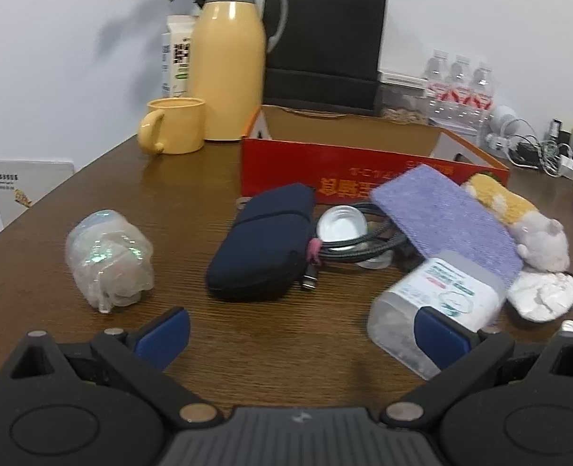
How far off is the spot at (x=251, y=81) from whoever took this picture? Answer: 57.4 centimetres.
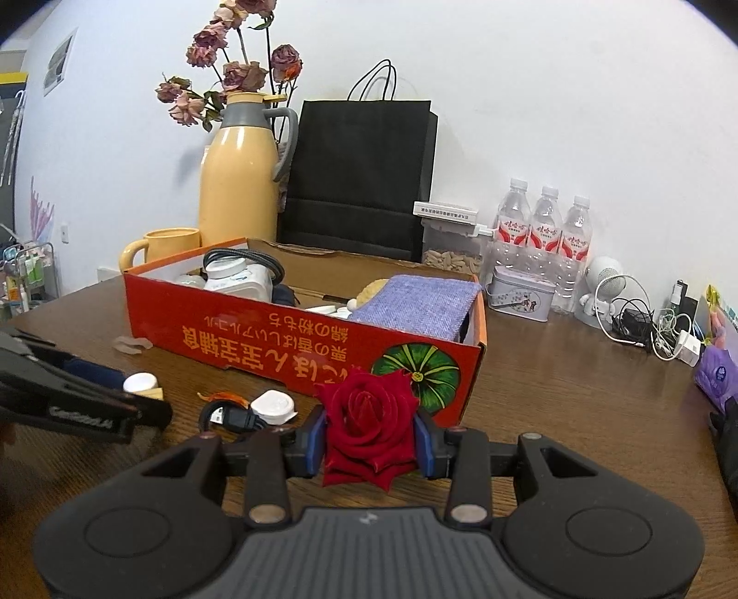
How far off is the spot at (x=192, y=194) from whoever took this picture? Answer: 80.1 centimetres.
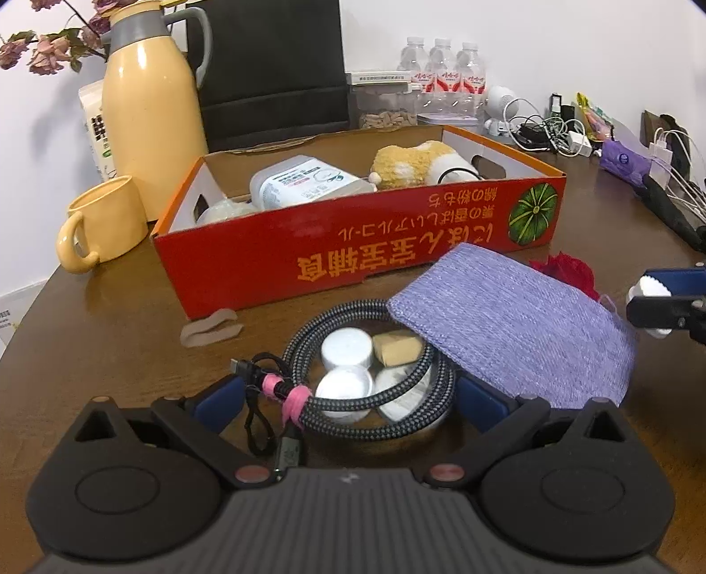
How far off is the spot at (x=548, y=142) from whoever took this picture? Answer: 61.7 centimetres.
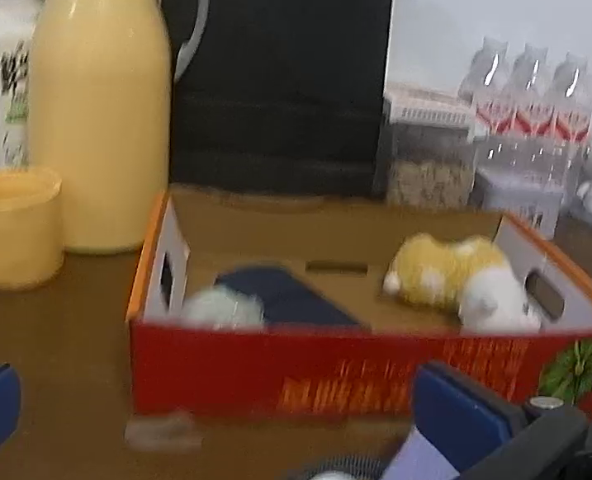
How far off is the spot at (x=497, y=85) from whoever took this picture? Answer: 77.1 centimetres.
